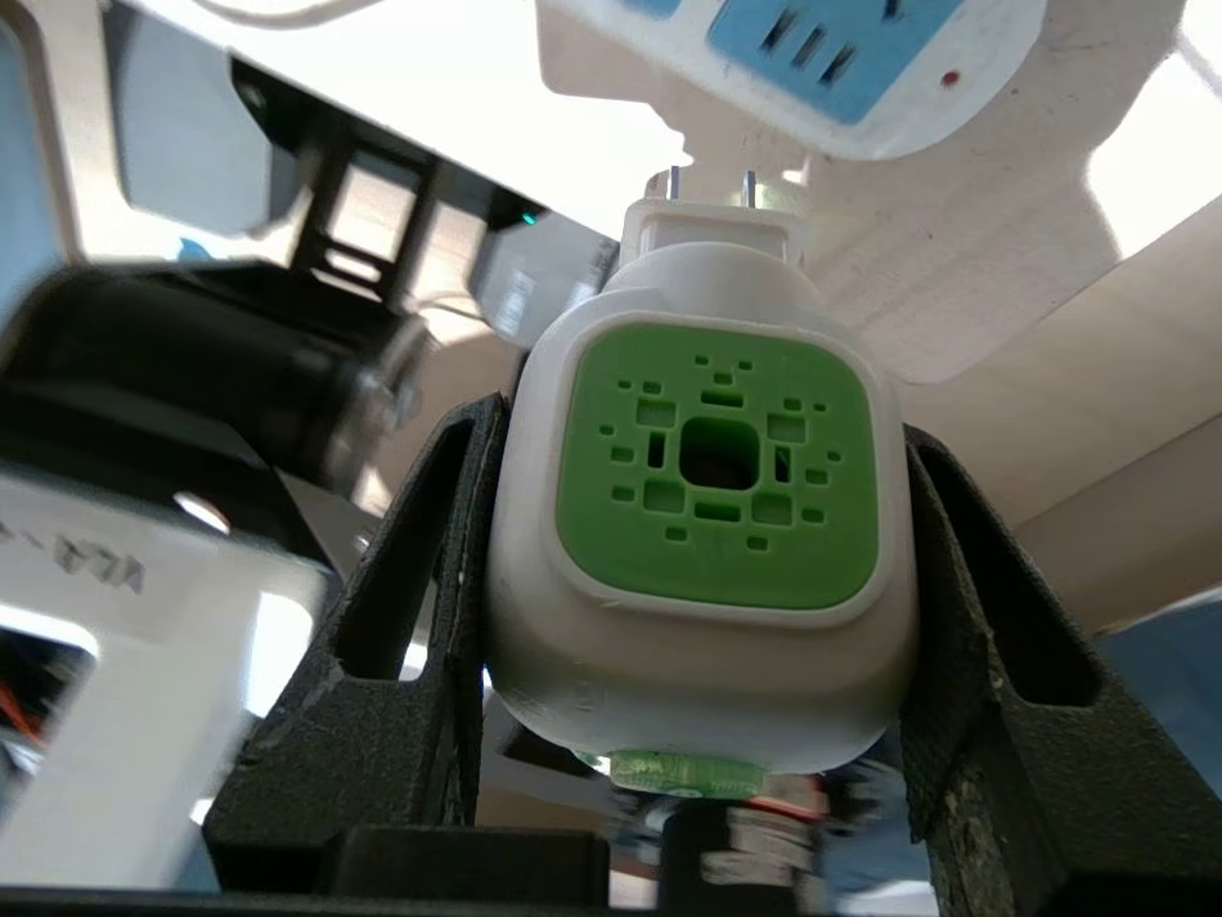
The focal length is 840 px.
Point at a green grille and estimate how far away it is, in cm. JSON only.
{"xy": [718, 448], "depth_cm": 10.8}
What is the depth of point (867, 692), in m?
0.10
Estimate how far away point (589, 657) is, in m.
0.09
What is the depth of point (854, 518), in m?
0.10
